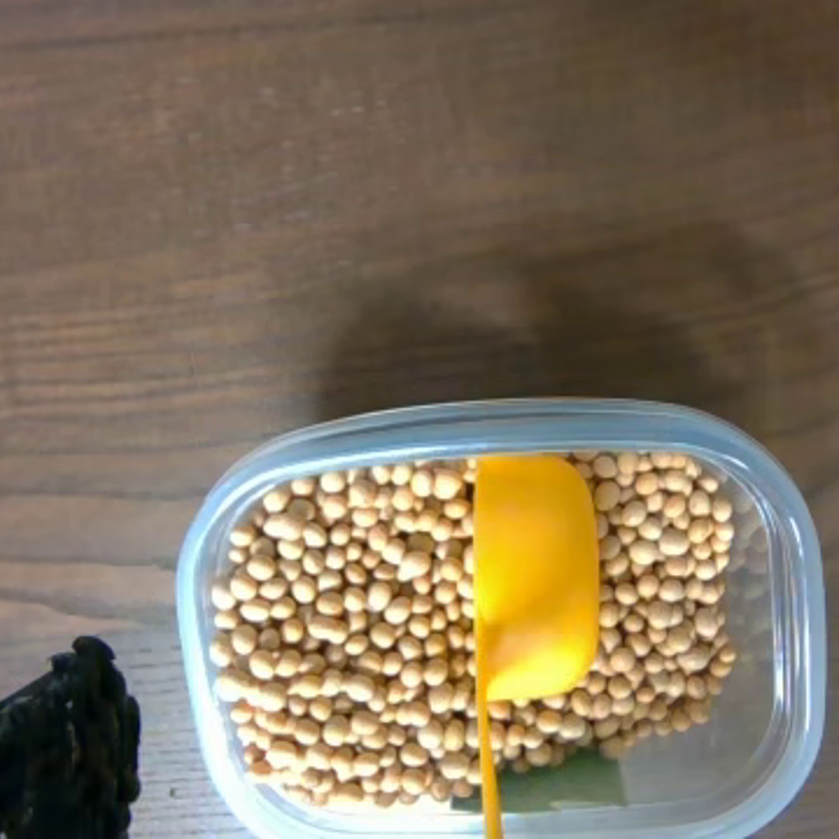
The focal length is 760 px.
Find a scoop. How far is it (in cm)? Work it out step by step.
Location: (537, 586)
Edges: (476, 646), (595, 646)
Size in the image = 595 - 476 = 119 px
Actual size ≈ 3.1 cm
Depth = focal length · actual size / size in the image = 760 · 3.1 / 119 = 19.8 cm
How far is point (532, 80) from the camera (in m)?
0.238
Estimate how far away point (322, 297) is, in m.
0.251
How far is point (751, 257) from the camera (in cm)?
24.3
